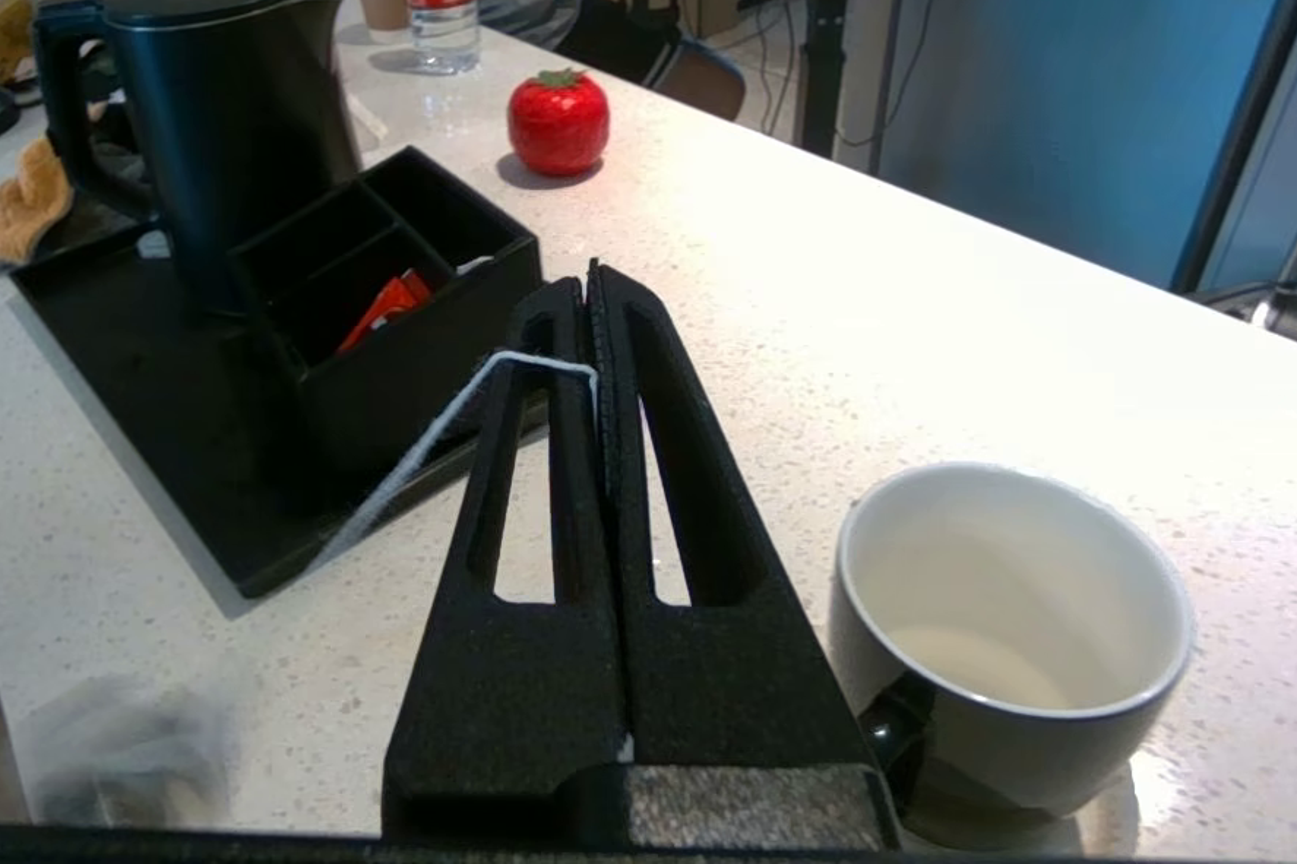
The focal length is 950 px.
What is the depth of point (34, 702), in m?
0.38
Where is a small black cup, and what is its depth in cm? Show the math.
Location: (1012, 632)
Edge pixels: (958, 796), (1048, 480)
Span in pixels = sqrt((1048 - 958)^2 + (796 - 480)^2) = 329 px
Real span: about 9.8 cm
Distance from the camera = focal length * real span / span in pixels = 950 * 9.8 / 329 = 28.3 cm
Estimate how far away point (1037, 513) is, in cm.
28.9
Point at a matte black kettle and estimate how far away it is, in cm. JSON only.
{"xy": [212, 105], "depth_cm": 51.2}
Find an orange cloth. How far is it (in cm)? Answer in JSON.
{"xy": [15, 205], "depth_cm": 70.5}
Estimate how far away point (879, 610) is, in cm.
31.0
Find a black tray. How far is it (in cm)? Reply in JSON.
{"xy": [154, 442], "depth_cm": 50.0}
